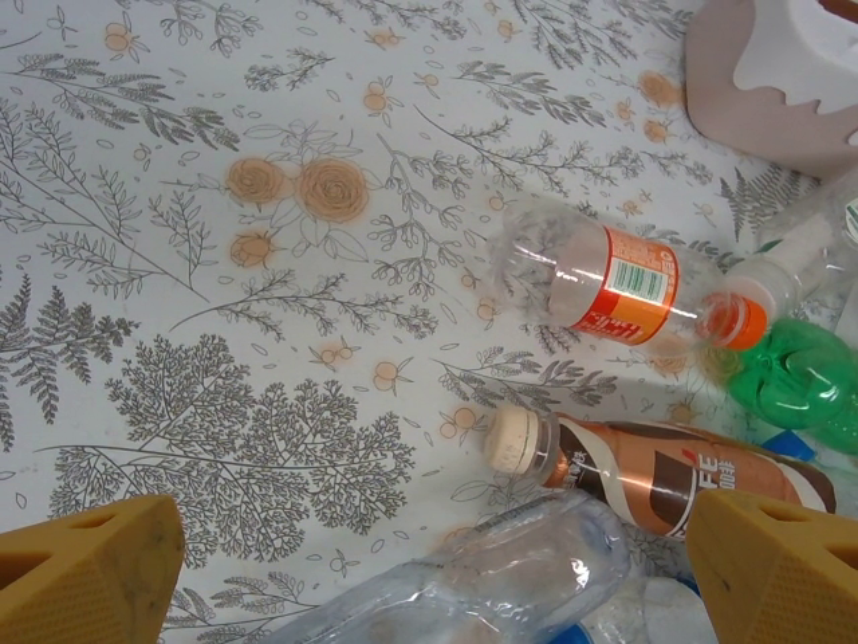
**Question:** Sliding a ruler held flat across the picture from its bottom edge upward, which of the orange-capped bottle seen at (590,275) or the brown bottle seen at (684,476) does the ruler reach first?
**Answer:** the brown bottle

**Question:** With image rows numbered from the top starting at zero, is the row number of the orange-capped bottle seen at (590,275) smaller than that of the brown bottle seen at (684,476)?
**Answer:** yes

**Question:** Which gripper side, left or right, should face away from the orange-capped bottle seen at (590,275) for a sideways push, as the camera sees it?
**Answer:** left

